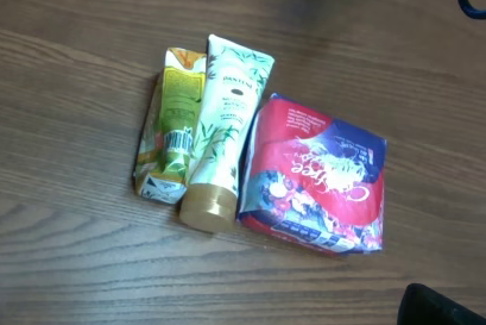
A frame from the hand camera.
The left/right gap between the gripper fingers and the green packet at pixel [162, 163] measures 21mm left.
The axial distance from the jaws to the green packet is 209mm.
